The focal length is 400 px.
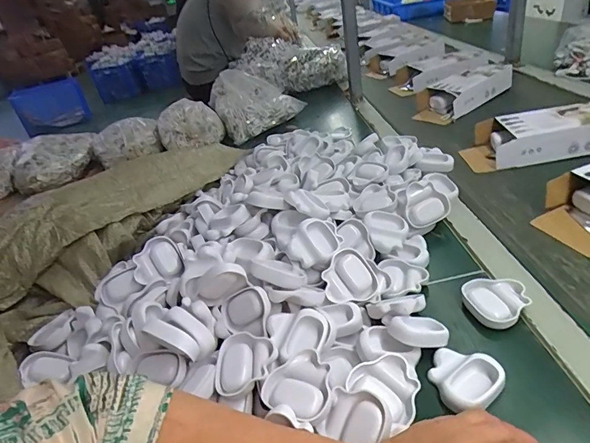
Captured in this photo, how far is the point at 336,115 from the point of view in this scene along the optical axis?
100.9 cm

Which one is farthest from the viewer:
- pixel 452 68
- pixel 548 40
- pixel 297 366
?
pixel 548 40

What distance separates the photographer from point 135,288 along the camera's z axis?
1.618 feet

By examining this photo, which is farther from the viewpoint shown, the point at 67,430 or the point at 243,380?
the point at 243,380

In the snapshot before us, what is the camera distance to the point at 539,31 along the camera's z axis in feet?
4.94

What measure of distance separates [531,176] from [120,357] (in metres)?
0.61

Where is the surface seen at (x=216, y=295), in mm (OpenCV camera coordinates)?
(-85, 80, 430)

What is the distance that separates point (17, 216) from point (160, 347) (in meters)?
0.33

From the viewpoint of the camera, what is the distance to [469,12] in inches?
56.87

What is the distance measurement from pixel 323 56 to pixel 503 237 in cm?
77.3

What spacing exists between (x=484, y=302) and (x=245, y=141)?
693 mm

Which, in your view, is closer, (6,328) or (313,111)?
(6,328)

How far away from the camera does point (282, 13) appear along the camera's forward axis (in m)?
2.04

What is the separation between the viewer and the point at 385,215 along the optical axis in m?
0.53

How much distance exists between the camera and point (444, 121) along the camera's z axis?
82.9cm

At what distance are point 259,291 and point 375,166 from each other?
12.21 inches

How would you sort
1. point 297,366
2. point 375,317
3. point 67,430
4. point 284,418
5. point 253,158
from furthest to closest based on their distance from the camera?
point 253,158 → point 375,317 → point 297,366 → point 284,418 → point 67,430

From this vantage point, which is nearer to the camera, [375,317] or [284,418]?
[284,418]

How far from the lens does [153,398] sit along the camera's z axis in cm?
30.7

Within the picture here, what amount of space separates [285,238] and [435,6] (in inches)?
63.12

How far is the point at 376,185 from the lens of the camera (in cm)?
59.5

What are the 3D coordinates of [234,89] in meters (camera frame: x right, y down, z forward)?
(-0.156, -0.343, 1.031)

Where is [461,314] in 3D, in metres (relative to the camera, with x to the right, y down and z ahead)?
(0.182, 0.102, 0.433)
